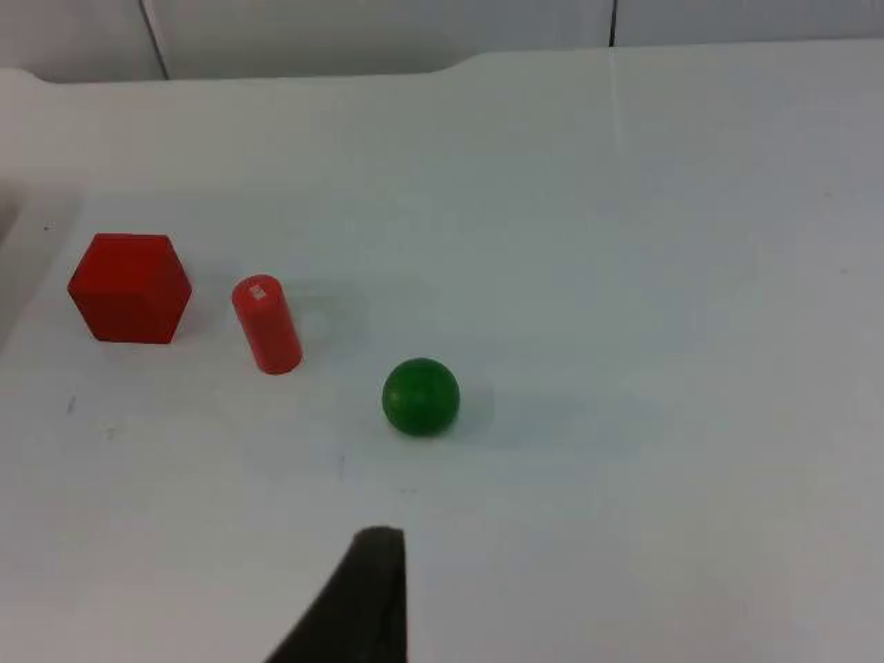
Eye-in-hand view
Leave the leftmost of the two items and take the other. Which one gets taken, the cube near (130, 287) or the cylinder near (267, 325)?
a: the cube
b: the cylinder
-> b
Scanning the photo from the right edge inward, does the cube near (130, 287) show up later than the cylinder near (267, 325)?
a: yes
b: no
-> a
